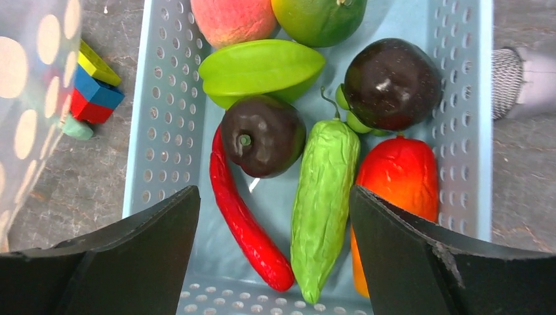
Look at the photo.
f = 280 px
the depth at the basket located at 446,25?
18.8 cm

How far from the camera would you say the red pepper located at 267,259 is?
21.5 cm

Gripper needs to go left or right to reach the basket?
right

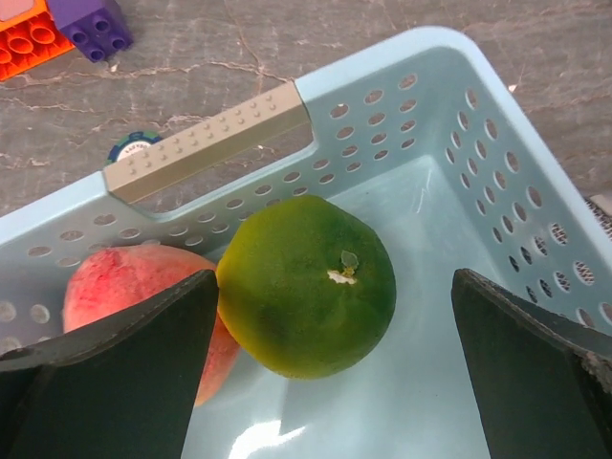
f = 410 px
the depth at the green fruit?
14.4 cm

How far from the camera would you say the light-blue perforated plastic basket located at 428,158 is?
22.2 cm

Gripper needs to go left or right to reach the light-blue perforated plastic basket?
right

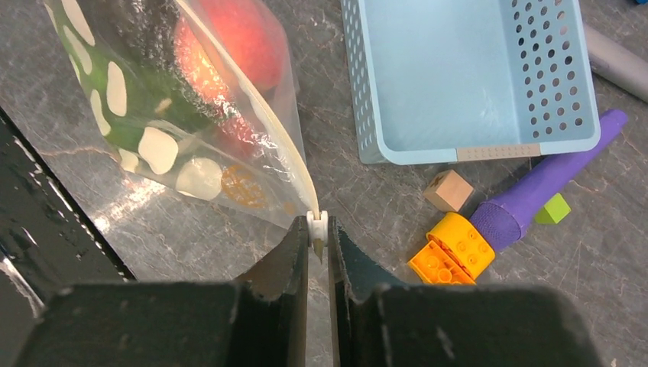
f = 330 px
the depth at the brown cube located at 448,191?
31.9 cm

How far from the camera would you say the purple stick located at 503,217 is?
30.8 cm

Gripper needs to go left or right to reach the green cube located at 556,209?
right

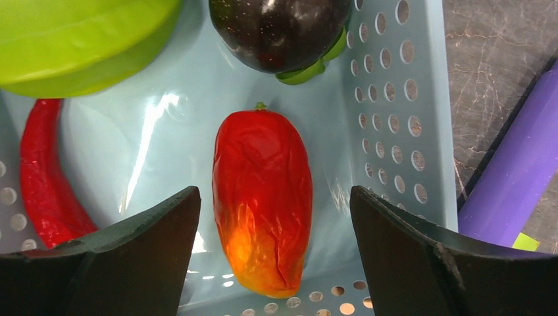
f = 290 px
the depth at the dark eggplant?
11.9 cm

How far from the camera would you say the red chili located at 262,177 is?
13.6 cm

